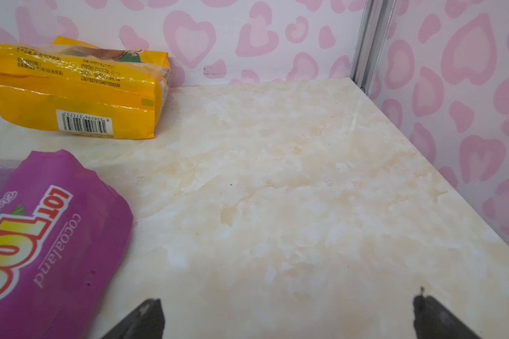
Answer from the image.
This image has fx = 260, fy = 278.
1. Estimate the left/right move needed to align the gripper with the purple packet located at <19, 253>. I need it in mm.
134 millimetres left
2. Give me the depth of the purple packet located at <19, 253>. I need it in mm.
About 131 millimetres
